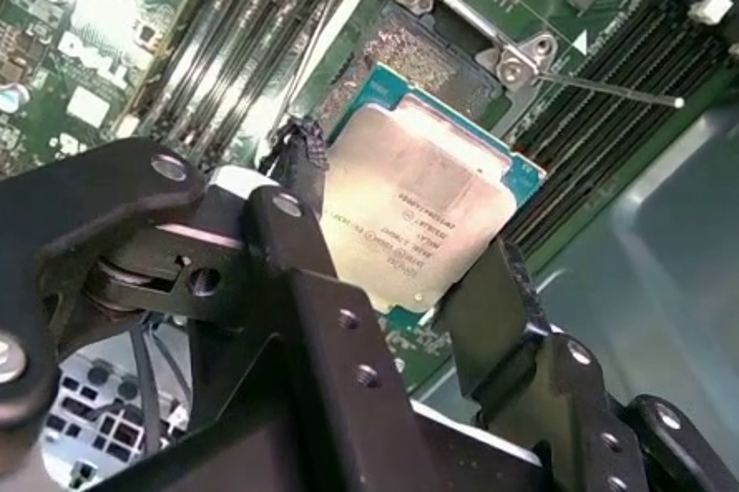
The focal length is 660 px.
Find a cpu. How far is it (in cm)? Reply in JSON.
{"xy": [424, 203], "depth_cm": 14.9}
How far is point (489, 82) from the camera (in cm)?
23.4
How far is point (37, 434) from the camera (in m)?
0.07
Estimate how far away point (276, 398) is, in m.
0.08
